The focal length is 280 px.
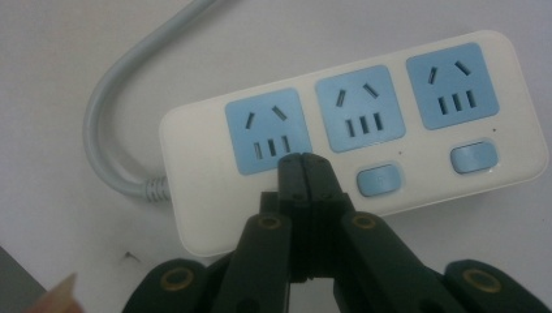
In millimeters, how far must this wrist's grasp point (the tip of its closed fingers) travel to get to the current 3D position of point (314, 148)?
18

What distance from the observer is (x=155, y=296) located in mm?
52

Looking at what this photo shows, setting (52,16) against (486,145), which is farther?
(52,16)

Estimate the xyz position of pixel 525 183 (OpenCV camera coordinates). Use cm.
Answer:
(13.1, 1.4, 14.8)

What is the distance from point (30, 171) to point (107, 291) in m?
0.082

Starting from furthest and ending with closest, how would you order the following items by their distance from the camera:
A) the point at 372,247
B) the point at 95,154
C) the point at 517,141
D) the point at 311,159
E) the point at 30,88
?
the point at 30,88
the point at 95,154
the point at 517,141
the point at 311,159
the point at 372,247

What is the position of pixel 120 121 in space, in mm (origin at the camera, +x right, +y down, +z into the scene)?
(-89, -20, 162)

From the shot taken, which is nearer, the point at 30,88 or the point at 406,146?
the point at 406,146

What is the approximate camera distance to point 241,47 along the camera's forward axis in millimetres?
162

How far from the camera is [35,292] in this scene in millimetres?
157

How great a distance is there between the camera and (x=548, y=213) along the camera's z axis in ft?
0.479

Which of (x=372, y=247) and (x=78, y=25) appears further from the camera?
(x=78, y=25)

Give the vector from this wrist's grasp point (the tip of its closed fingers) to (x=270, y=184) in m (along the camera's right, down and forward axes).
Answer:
(-0.011, 0.006, 0.012)

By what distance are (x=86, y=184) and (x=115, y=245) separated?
0.127ft

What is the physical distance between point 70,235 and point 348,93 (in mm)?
168

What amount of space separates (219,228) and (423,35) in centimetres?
15.0

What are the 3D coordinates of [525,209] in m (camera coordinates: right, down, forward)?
(0.130, 0.028, 0.147)

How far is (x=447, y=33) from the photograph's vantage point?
0.156 meters

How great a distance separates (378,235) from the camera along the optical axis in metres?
0.065

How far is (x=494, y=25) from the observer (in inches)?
6.12

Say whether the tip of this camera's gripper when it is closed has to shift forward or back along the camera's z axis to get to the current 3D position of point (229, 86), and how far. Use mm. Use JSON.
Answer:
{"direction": "forward", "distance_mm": 48}

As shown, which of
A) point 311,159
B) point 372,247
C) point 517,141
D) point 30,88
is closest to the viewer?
point 372,247

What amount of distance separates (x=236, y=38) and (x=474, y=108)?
12.6cm

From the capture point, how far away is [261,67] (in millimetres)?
161

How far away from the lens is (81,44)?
6.60 inches

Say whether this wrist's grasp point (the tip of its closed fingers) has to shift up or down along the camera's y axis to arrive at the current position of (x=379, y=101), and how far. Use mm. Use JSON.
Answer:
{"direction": "up", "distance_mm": 31}

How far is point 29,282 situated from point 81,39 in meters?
0.142
